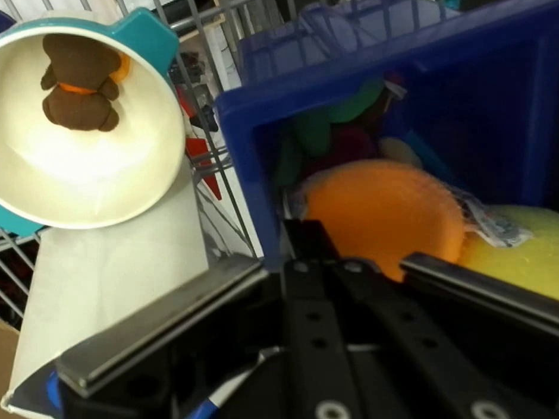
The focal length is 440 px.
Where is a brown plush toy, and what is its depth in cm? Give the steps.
Position in the image: (85, 61)
Opposite edges: (41, 81), (115, 84)
Size in pixels = sqrt((115 - 41)^2 + (84 - 81)^2) = 74 px
Actual size ≈ 4.3 cm
Depth = focal length * actual size / size in pixels = 440 * 4.3 / 74 = 25.6 cm
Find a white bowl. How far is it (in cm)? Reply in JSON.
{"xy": [75, 179], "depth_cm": 28.3}
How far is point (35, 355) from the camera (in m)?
0.24
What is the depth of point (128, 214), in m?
0.28
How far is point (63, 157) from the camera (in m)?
0.28
